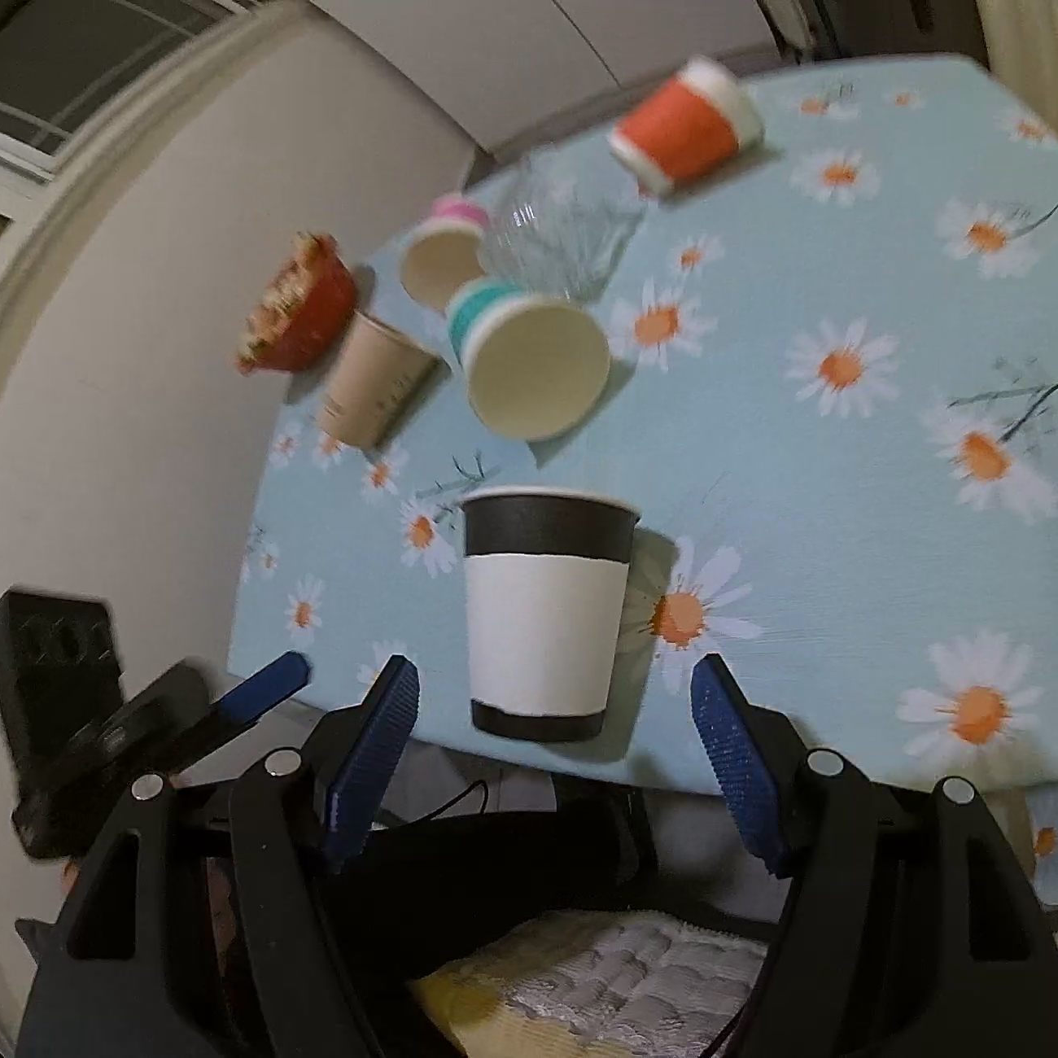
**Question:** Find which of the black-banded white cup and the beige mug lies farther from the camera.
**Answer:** Between the black-banded white cup and the beige mug, the greater distance from the camera belongs to the beige mug.

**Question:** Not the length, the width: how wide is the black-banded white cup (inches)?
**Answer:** To fit around the black-banded white cup, the fingers should spread 2.3 inches.

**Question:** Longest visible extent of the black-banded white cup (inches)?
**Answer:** Along its longest axis, the black-banded white cup measures 3.6 inches.

